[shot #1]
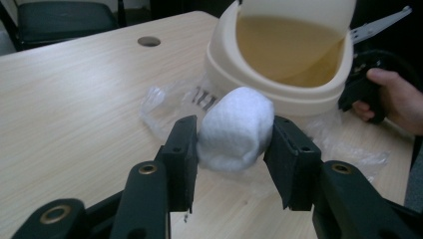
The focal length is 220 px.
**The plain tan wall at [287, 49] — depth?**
19.5cm.

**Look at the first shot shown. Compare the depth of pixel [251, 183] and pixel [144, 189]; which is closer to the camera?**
Pixel [144, 189].

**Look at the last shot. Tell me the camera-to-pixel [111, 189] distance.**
23.5cm.

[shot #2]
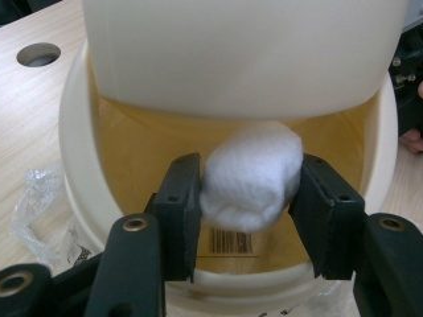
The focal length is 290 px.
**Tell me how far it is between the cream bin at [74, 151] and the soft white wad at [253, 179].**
5.5cm.

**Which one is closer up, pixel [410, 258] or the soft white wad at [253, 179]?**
Pixel [410, 258].

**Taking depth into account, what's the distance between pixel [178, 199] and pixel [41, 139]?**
26.5cm.

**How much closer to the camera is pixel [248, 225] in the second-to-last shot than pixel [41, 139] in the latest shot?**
5.6cm.

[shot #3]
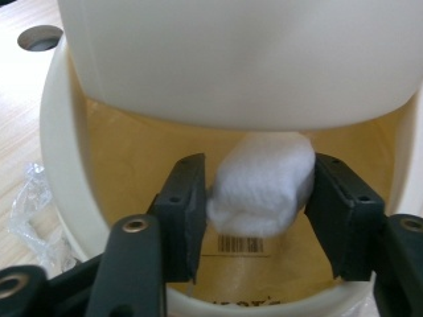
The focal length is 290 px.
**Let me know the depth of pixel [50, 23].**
36.2cm.

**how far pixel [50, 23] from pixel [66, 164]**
37.1cm.

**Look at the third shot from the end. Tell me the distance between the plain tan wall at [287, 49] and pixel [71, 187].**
26.0cm.

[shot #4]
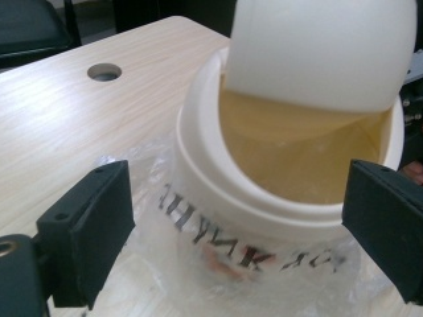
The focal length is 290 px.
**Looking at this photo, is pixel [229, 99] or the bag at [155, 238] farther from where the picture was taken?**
The bag at [155, 238].

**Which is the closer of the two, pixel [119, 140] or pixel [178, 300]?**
Pixel [178, 300].

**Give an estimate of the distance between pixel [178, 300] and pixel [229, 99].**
17.2cm.

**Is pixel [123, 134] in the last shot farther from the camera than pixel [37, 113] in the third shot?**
Yes.

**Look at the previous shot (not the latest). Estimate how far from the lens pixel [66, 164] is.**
7.3cm.

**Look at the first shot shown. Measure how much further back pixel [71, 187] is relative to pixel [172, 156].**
15.7cm.

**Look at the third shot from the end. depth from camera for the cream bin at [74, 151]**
8.8cm.

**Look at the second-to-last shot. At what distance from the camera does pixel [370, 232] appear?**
7.2cm.

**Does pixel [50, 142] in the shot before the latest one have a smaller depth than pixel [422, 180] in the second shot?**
Yes.

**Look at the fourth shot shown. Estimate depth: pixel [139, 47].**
49.1cm.

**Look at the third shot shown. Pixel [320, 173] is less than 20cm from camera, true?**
Yes.

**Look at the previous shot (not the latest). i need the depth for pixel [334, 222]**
7.9cm.

